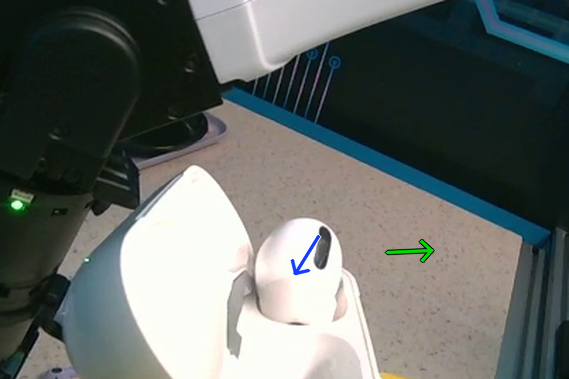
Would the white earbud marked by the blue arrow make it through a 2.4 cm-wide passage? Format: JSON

{"value": true}

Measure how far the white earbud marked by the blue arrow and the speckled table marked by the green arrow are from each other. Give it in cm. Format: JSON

{"value_cm": 55.2}

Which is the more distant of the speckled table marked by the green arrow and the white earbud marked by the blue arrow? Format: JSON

{"value": "speckled table"}

